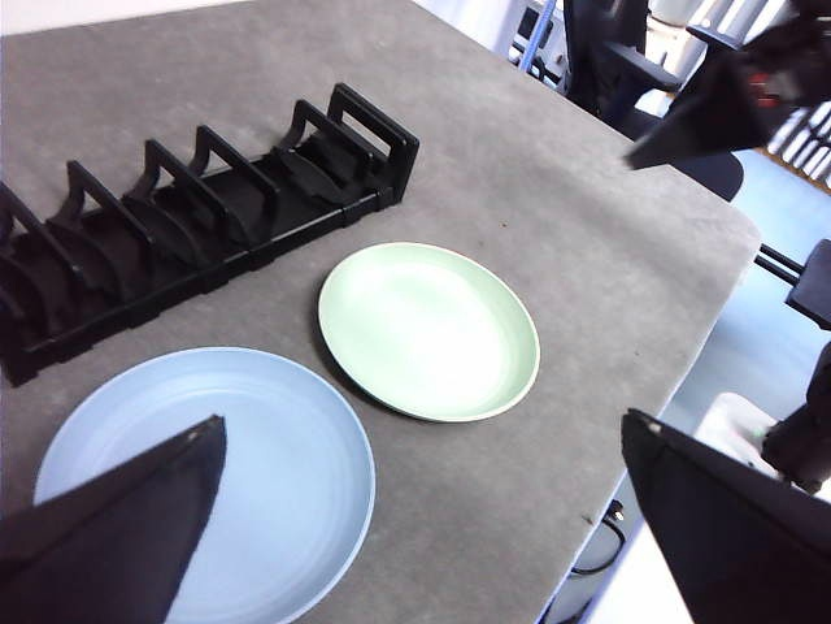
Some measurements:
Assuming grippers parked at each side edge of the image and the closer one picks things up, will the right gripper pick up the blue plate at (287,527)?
no
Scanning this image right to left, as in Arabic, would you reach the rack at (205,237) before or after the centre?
after
